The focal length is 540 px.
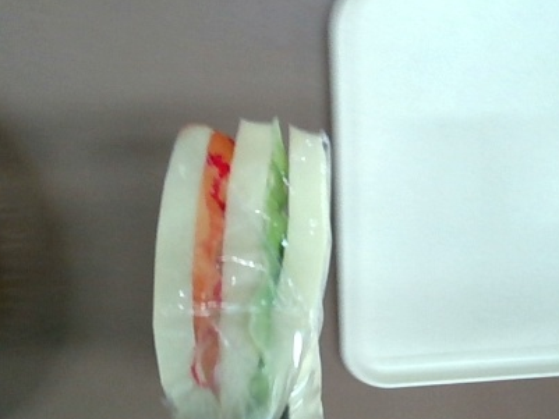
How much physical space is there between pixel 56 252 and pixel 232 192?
0.767 feet

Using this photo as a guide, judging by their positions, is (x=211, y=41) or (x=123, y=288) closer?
(x=211, y=41)

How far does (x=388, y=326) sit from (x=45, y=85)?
263 mm

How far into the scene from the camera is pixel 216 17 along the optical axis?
1.039 ft

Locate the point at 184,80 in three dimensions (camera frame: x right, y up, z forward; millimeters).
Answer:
(-55, 75, 327)

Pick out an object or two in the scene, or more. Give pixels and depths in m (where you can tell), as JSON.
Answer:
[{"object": "cream tray", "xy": [534, 170], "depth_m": 0.335}, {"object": "clear-wrapped sandwich", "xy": [240, 269]}]

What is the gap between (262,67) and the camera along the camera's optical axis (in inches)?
12.73

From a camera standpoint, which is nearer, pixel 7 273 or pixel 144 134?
pixel 144 134

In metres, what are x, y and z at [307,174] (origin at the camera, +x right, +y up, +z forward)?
(0.009, 0.011, 0.175)

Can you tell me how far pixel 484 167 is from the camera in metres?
0.33

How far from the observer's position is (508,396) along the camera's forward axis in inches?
15.08

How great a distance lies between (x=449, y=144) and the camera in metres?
0.33

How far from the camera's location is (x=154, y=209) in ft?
1.14

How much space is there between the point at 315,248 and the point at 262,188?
24mm

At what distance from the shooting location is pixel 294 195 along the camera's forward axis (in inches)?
6.61

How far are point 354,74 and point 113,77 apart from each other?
0.462 feet

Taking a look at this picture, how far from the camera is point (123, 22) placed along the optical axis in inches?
12.55

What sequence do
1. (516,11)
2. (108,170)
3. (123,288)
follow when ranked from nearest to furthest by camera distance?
(516,11), (108,170), (123,288)
